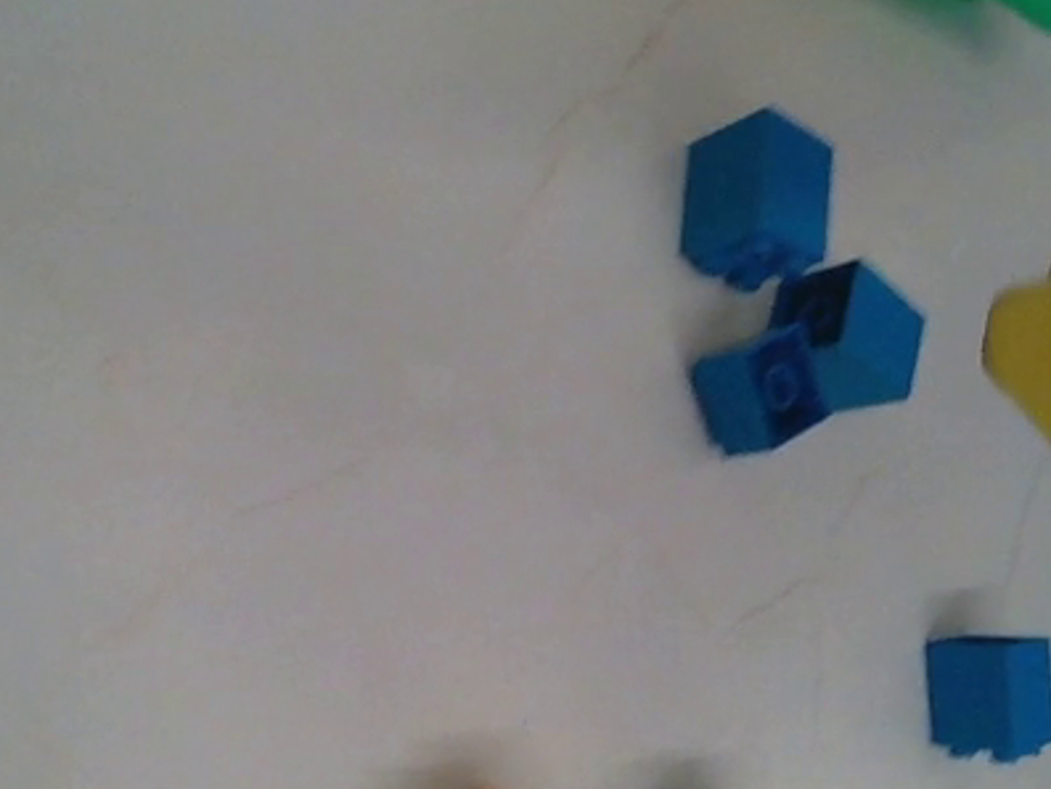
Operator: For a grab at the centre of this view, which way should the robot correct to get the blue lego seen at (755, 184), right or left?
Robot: right
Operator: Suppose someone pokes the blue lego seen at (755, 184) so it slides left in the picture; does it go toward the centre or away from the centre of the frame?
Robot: toward the centre
